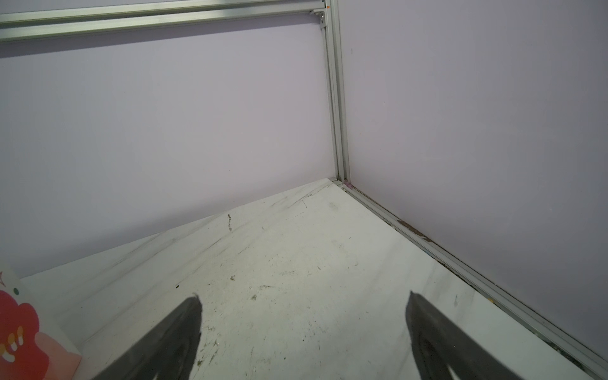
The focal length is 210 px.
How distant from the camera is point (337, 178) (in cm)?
64.7

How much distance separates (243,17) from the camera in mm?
423

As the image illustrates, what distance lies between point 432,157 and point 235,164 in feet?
1.380

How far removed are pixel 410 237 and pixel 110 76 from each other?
0.613 m

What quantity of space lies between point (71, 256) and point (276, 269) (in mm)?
482

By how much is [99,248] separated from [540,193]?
77.4 cm

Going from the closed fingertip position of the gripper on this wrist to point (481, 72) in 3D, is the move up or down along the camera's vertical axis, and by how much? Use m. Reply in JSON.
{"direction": "up", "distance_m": 0.177}

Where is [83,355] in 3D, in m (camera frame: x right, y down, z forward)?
(-0.271, 0.202, 0.266)

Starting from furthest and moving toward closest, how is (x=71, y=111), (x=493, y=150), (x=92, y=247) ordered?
(x=92, y=247) → (x=71, y=111) → (x=493, y=150)

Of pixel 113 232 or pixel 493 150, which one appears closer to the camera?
pixel 493 150

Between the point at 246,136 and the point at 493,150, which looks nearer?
the point at 493,150

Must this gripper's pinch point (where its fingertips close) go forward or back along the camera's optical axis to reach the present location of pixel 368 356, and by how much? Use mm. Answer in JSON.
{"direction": "forward", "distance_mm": 125}

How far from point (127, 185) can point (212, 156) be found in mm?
184

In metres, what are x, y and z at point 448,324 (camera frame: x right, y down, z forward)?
(0.050, 0.044, 0.072)

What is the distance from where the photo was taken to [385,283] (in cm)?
28.8

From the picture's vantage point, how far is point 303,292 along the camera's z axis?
11.64 inches

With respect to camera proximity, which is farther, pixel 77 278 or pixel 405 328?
pixel 77 278

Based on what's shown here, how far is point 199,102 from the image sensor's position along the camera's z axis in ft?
1.506

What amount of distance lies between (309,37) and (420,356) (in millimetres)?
562

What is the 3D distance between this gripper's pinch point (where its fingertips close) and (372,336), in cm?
19.4

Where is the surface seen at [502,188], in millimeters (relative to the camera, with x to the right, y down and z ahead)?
(259, 6, 274)

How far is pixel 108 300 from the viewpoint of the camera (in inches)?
13.26

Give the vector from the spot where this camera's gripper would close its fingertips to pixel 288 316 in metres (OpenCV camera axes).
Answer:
(-0.014, 0.107, 0.176)

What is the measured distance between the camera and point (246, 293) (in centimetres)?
30.9

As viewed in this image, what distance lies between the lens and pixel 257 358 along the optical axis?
233 millimetres

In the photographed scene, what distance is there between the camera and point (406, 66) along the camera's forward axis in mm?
355

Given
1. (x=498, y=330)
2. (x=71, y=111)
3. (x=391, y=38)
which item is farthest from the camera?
(x=71, y=111)
